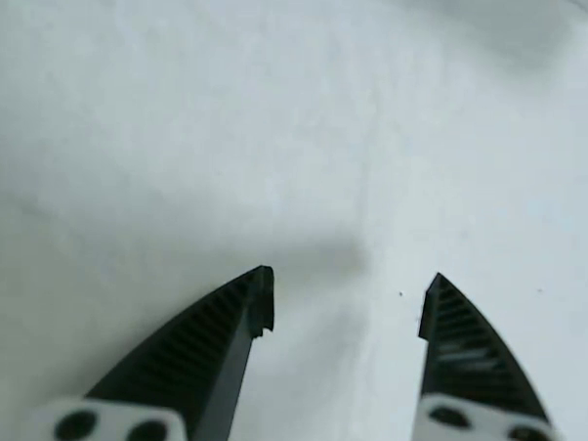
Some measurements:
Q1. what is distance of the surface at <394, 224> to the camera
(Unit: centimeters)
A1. 14.8

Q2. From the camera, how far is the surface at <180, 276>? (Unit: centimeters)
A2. 12.7

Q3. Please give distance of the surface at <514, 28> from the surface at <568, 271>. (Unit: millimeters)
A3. 92

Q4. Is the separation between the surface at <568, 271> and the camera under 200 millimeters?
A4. Yes.

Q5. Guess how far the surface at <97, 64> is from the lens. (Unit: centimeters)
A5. 12.3

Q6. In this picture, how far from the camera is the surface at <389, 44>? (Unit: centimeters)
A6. 15.1

